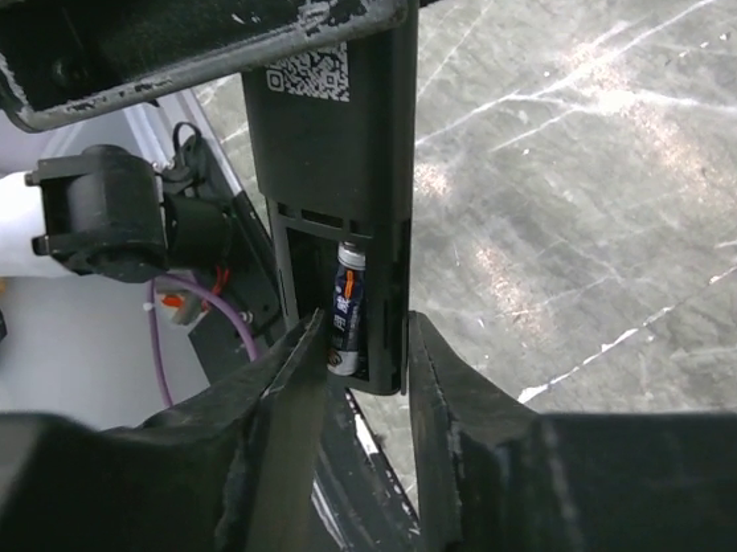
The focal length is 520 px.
So how far away from us is pixel column 151, row 319 in this picture? -> The camera is 0.517 metres from pixel column 151, row 319.
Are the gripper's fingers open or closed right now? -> The gripper is closed, with its fingers pinching the end of a dark handheld object.
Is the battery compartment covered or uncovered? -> Uncovered
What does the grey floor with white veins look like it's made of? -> Marble or similar stone
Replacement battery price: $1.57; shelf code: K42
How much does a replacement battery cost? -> A replacement battery costs $1.57.
depth of pixel column 294, row 278 -> 0.138 metres, roughly.
